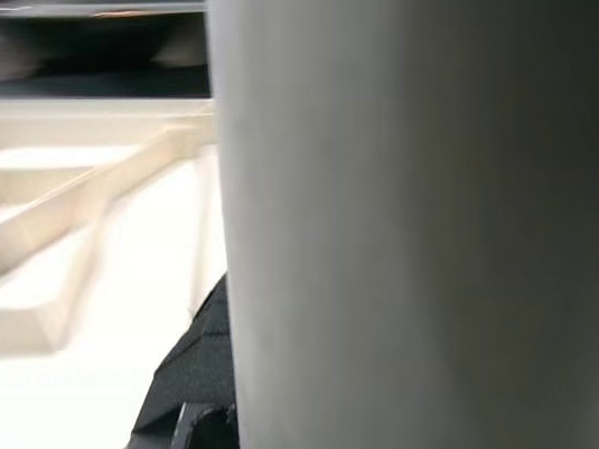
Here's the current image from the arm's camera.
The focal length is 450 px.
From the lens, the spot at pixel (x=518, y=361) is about 50 millimetres away.
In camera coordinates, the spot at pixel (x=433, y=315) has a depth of 50 millimetres.
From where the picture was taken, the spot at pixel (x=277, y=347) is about 60 millimetres away.
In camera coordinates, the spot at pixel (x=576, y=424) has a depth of 55 millimetres.
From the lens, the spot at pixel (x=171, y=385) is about 68 millimetres away.
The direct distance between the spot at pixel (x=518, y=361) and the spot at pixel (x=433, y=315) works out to 11 millimetres.
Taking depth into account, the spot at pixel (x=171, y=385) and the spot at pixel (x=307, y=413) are 22 millimetres apart.
